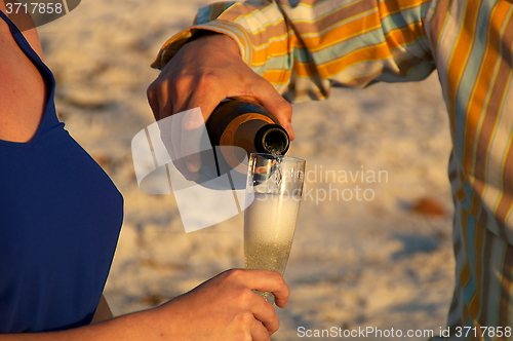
1. In the actual world, the champagne flute located at (271,211) is how far from the champagne bottle located at (239,142)? Reply in plain English.
Somewhere around 3.1 in.
2. In the actual world, the shirt cuff located at (209,26) is how far from the point at (471,59)? Reply in plain English.
Somewhere around 10.2 in.
3. In the actual world, the point at (377,16) is how far from the point at (34,68)? Reply in plain English.
Somewhere around 13.8 in.
4. depth of the champagne flute located at (271,211)
Reply in plain English.
Its depth is about 22.5 in.
5. Could you estimate how much farther the point at (471,59) is from the camera than the champagne bottle located at (239,142)? Reply in plain English.
Around 3.3 in deeper.
6. Work out how far the point at (31,178) is from the camera's viewpoint. Reply in plain English.
Around 19.8 in.
7. Let me know the depth of the shirt cuff located at (209,26). Reply in plain English.
That's 22.5 in.
8. depth of the point at (377,16)
Reply in plain English.
Approximately 26.0 in.
